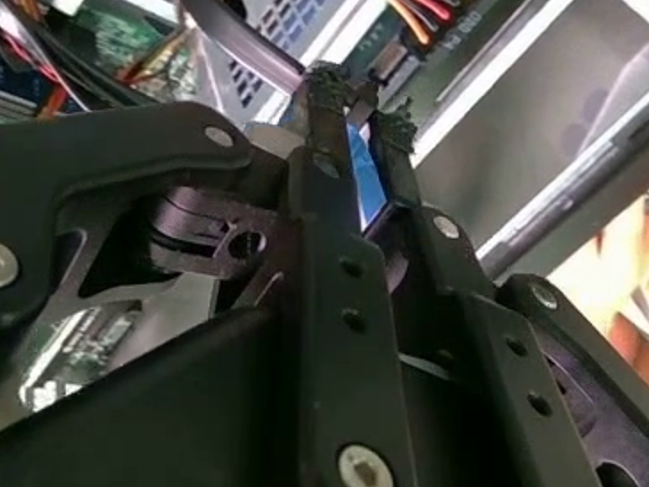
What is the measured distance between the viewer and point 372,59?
0.597 ft

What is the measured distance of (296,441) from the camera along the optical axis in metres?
0.067

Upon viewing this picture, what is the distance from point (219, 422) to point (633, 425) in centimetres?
6.3

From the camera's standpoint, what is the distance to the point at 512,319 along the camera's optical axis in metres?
0.101

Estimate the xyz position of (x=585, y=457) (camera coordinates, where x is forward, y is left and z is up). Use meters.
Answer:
(0.082, -0.029, -0.024)

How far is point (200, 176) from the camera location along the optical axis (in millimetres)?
106

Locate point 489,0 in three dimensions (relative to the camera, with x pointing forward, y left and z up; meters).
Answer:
(0.159, -0.038, 0.056)

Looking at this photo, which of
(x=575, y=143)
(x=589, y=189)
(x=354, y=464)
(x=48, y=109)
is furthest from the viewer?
(x=48, y=109)

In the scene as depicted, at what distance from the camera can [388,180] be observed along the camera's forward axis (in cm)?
14.1

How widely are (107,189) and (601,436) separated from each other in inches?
3.11

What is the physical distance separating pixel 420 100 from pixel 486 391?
0.385 ft

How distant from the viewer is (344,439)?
0.068 metres

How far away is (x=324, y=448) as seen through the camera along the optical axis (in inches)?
2.58

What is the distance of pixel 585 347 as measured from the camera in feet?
0.364

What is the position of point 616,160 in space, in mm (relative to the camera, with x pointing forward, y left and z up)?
(206, -84, 24)

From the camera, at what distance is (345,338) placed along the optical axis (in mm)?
80

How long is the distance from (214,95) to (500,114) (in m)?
0.106

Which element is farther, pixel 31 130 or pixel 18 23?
pixel 18 23

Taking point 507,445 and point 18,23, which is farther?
point 18,23

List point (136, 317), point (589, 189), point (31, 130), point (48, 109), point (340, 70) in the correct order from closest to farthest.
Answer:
1. point (31, 130)
2. point (340, 70)
3. point (589, 189)
4. point (48, 109)
5. point (136, 317)

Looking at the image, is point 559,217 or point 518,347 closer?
point 518,347

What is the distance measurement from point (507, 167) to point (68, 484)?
0.709 ft
